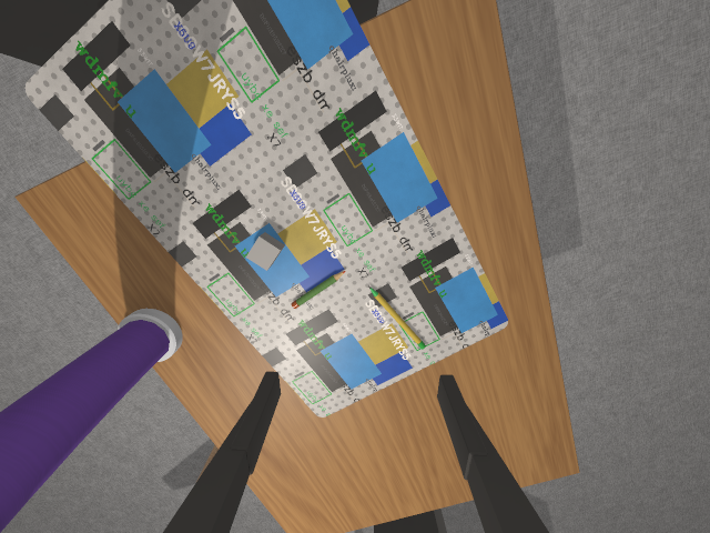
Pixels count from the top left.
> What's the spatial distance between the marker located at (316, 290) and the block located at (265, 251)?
The segment joining the marker located at (316, 290) and the block located at (265, 251) has a length of 9.3 centimetres.
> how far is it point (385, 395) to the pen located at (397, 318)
Measured in 3D, the distance from point (385, 395) to the pen located at (397, 318) is 16.7 centimetres.
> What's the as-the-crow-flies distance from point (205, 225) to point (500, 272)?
The actual distance between point (205, 225) and point (500, 272) is close to 44.0 centimetres.
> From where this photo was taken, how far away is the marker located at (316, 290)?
The distance between the camera and the marker located at (316, 290) comes out to 40.7 centimetres.
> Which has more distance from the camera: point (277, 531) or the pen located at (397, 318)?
Of the pen located at (397, 318) and point (277, 531), the camera is farther from point (277, 531).
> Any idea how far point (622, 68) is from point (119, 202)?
As the crow flies, point (622, 68) to point (119, 202) is 155.3 centimetres.
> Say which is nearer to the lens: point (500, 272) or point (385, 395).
Between point (385, 395) and point (500, 272), the nearer to the camera turns out to be point (500, 272).
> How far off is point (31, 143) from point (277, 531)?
Point (31, 143) lies at a distance from point (277, 531) of about 255.8 centimetres.
